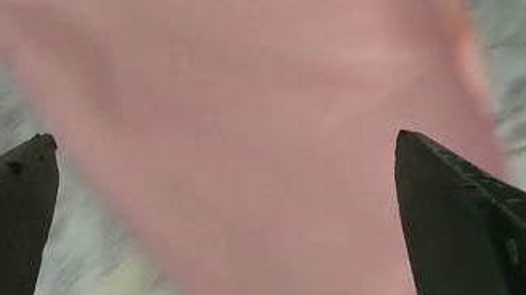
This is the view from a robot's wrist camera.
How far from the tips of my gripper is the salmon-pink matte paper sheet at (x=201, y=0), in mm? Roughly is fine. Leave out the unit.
178
